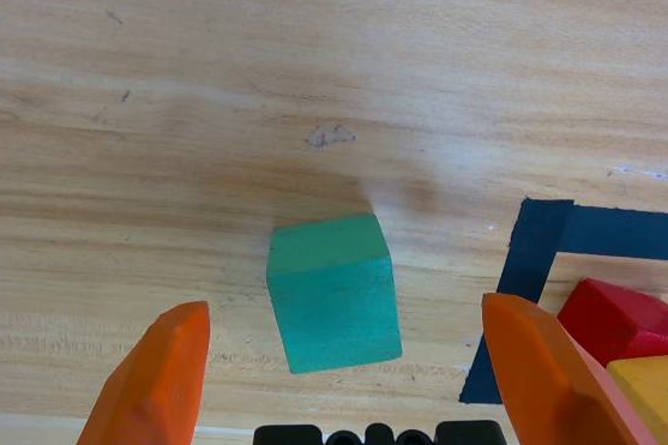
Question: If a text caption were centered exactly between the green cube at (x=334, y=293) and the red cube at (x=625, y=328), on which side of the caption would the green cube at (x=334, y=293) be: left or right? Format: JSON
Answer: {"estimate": "left"}

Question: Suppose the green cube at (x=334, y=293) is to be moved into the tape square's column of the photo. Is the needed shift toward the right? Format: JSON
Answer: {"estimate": "yes"}

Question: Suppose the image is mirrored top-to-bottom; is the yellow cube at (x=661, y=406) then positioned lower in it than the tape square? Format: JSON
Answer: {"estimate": "no"}

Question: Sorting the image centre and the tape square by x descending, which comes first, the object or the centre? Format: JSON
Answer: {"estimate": "the object"}

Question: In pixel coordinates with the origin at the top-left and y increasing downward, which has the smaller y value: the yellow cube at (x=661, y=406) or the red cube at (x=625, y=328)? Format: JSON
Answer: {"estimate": "the red cube"}

